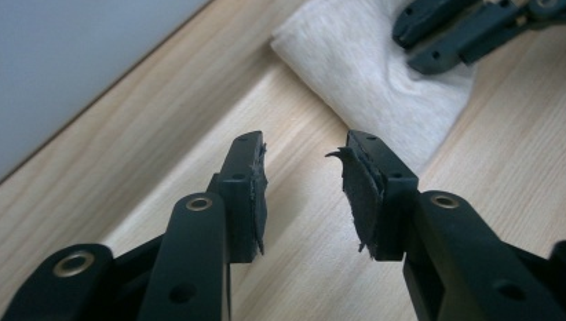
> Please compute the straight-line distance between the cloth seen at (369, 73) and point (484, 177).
About 83 mm apart.
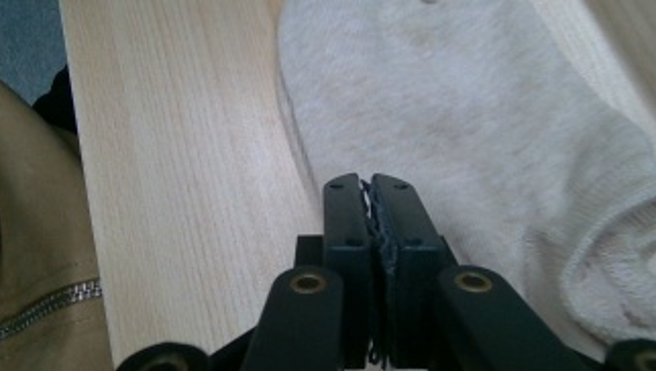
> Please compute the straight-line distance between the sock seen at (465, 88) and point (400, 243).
About 83 mm apart.
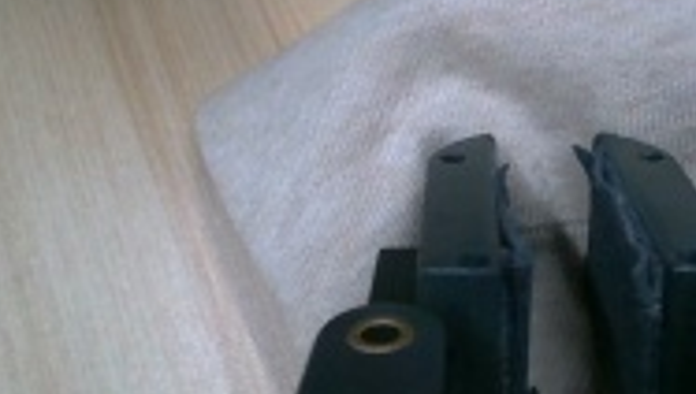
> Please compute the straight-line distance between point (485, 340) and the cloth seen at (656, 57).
About 42 mm apart.
